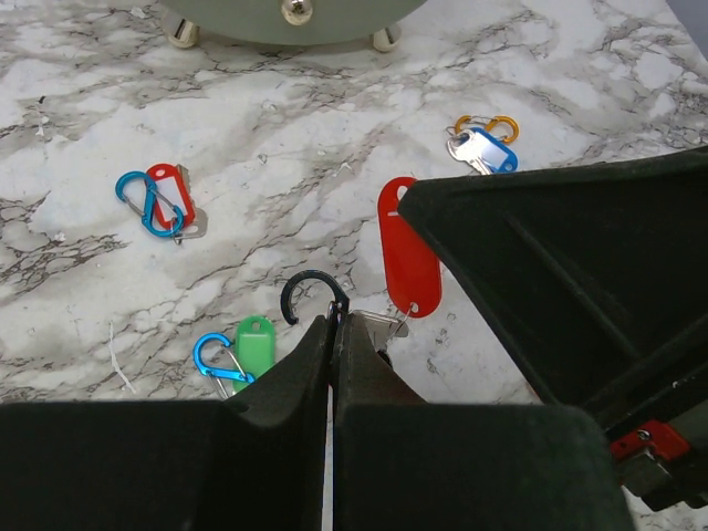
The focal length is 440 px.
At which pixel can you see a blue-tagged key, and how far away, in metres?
(487, 155), 0.329 metres

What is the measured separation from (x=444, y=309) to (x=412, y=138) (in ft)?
0.43

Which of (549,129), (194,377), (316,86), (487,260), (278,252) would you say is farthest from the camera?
(549,129)

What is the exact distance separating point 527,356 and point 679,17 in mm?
529

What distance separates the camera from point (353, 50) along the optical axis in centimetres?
34.4

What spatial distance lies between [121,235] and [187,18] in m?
0.15

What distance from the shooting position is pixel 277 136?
0.30m

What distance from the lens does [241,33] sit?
294 mm

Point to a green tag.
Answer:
(256, 341)

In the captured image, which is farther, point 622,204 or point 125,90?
point 125,90

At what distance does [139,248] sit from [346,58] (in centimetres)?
21.3

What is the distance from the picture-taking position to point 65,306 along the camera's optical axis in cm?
24.1

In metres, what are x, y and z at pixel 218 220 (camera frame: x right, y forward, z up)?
(-0.089, 0.276, 0.032)

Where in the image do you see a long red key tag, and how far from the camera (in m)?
(407, 249), 0.148 m

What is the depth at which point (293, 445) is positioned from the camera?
0.05 meters

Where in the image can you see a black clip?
(313, 290)

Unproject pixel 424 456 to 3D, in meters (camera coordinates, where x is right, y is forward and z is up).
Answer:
(0.005, 0.031, -0.013)

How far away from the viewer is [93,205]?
0.26 meters

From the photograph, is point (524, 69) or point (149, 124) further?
point (524, 69)

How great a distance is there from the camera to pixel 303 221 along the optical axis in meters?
0.29

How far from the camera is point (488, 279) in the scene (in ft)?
0.41
